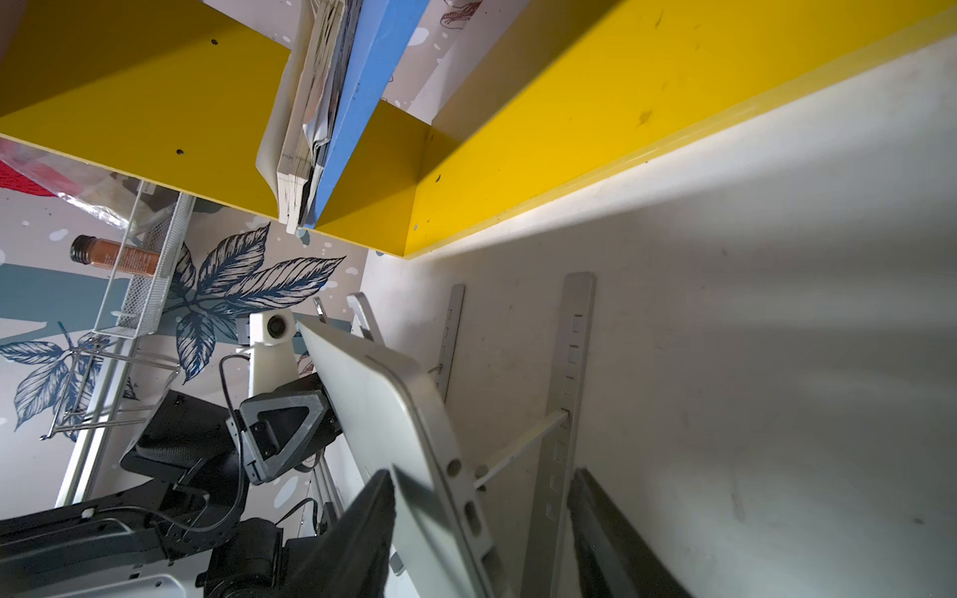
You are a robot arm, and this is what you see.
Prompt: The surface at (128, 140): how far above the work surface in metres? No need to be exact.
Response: 0.31

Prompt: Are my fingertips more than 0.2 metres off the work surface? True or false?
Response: false

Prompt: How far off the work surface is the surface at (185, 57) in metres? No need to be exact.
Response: 0.29

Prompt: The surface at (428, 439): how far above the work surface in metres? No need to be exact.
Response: 0.12

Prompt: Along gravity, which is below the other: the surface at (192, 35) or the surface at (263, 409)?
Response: surface at (263, 409)

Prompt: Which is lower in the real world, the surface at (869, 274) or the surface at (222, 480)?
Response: surface at (869, 274)

